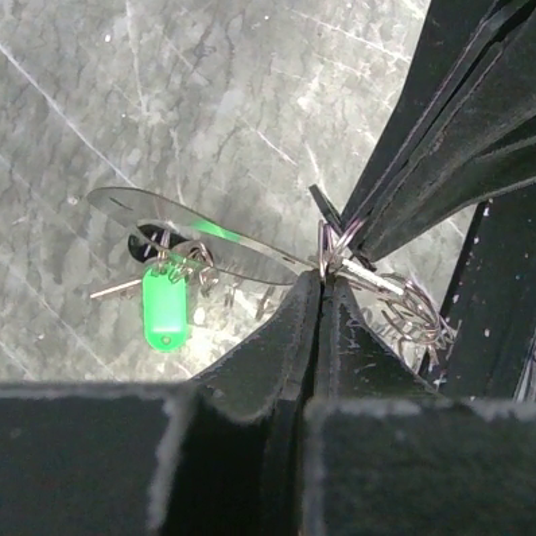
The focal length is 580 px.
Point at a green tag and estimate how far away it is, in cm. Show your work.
Pixel: (164, 292)
Edges: (163, 269), (166, 350)
Size in pixels = sqrt((166 - 163)^2 + (350 - 269)^2) = 81 px
True size ≈ 4.4 cm
Distance from the camera = focal length * true size / size in pixels = 580 * 4.4 / 81 = 31.5 cm
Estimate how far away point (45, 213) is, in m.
0.317
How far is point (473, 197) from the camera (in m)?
0.144
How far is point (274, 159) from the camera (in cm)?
35.5
